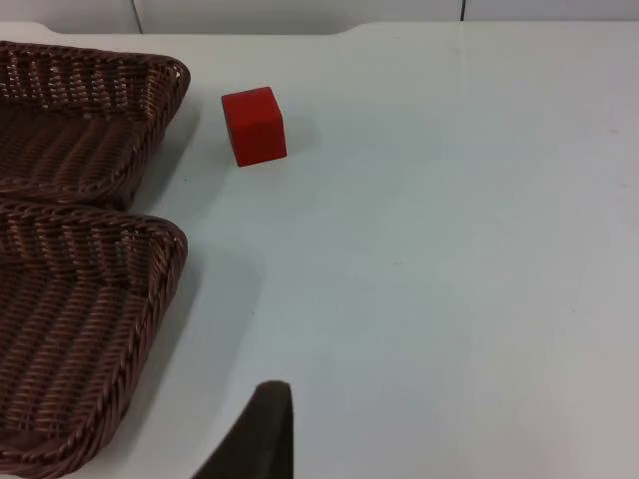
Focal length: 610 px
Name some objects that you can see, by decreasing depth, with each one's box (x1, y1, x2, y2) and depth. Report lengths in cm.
- brown wicker basket: [0, 42, 190, 210]; 61.2 cm
- red cube: [222, 87, 287, 167]; 55.1 cm
- brown wicker basket: [0, 201, 187, 478]; 47.8 cm

